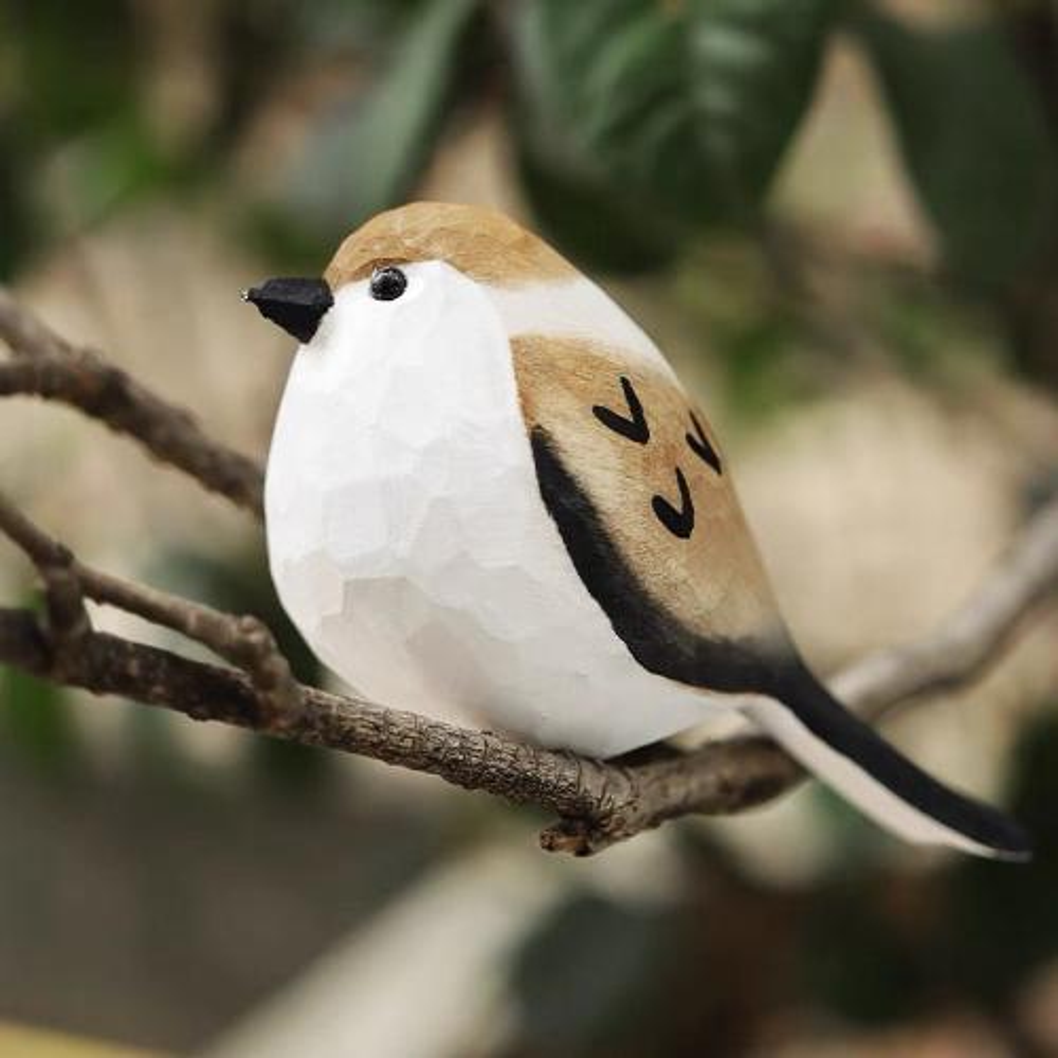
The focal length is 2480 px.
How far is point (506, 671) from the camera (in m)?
0.258
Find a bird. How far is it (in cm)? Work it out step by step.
Pixel: (536, 519)
Endpoints: (263, 284), (1025, 855)
Size in pixels = √((1025 - 263)² + (855 - 284)²) = 952 px
Real size ≈ 10.0 cm
Depth = focal length × real size / size in pixels = 2480 × 10.0 / 952 = 26.1 cm
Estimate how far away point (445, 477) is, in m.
0.252
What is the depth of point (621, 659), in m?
0.260
